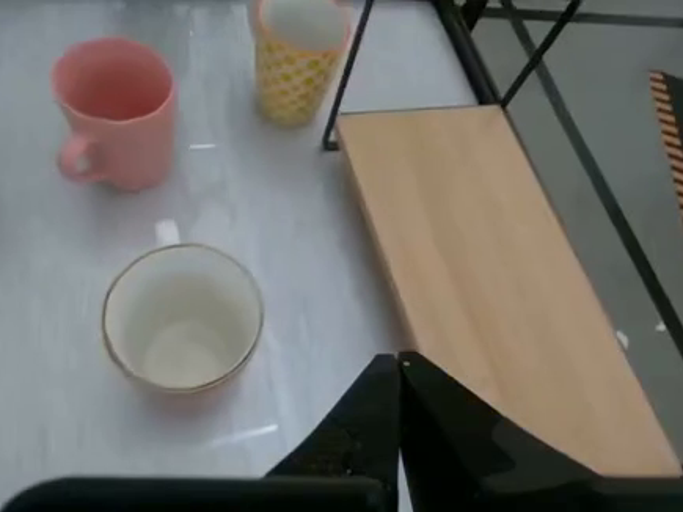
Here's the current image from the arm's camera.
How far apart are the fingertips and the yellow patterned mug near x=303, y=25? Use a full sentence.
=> The distance from the fingertips to the yellow patterned mug near x=303, y=25 is 41.8 centimetres.
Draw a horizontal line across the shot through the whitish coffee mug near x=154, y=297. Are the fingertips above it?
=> No.
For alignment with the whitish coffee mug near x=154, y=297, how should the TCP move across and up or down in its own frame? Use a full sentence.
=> To line the gripper up with the whitish coffee mug near x=154, y=297 in its own frame, it should move 13.0 centimetres to the left and 6.3 centimetres down.
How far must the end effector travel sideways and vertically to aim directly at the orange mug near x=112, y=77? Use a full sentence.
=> The alignment correction needed for the orange mug near x=112, y=77 in the end effector's frame is 19.5 centimetres to the left and 6.9 centimetres up.
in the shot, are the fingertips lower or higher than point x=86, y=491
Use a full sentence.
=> The fingertips are higher in the shot.
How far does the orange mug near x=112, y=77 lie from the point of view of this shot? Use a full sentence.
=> The orange mug near x=112, y=77 has a depth from the camera of 39.9 centimetres.
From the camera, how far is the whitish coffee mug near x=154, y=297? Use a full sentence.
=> The whitish coffee mug near x=154, y=297 is at a depth of 31.7 centimetres.
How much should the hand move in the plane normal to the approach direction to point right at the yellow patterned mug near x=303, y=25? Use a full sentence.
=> To center the yellow patterned mug near x=303, y=25 on the tool axis, the gripper moves 4.7 centimetres to the left and 11.3 centimetres up.
